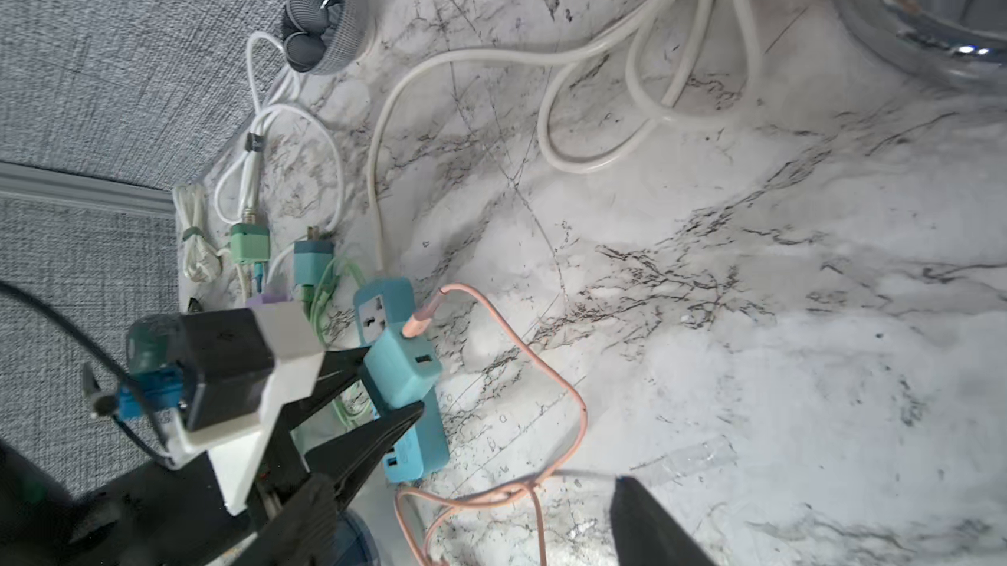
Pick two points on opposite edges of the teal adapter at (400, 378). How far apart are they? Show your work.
Physical size ~ 4.4 cm
Edges: (374, 383), (440, 371)
Size in pixels = sqrt((440 - 374)**2 + (383 - 371)**2) = 67 px
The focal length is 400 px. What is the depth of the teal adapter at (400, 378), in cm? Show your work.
Depth = focal length * physical size / size in pixels = 400 * 4.4 / 67 = 26.3 cm
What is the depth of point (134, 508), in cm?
17.9
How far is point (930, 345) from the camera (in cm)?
16.9
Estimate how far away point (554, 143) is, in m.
0.281
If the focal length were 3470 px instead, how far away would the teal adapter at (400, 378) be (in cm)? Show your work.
Depth = focal length * physical size / size in pixels = 3470 * 4.4 / 67 = 227.9 cm
